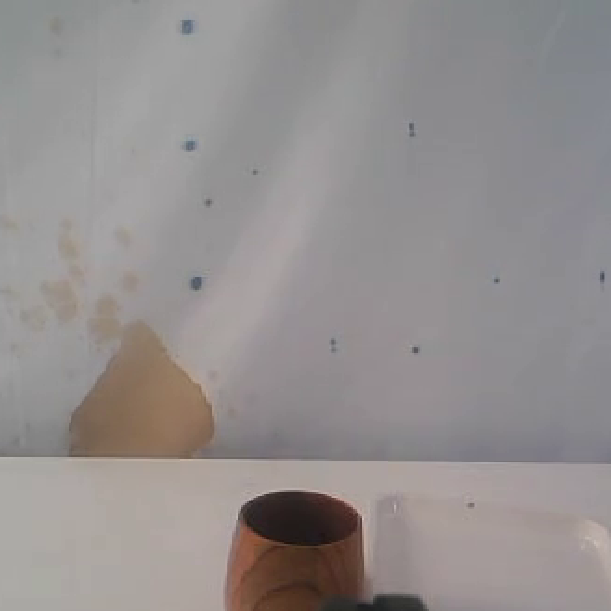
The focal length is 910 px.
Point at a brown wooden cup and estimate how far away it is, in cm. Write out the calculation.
Location: (292, 567)
Edges: (227, 580), (363, 580)
Span in the image = 363 - 227 = 136 px
True span ≈ 6.1 cm
Depth = focal length · true span / span in the image = 910 · 6.1 / 136 = 40.8 cm
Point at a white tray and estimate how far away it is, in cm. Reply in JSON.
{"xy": [545, 567], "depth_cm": 52.7}
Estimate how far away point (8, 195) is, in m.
0.565
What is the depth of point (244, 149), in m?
0.578
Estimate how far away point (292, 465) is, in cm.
64.2
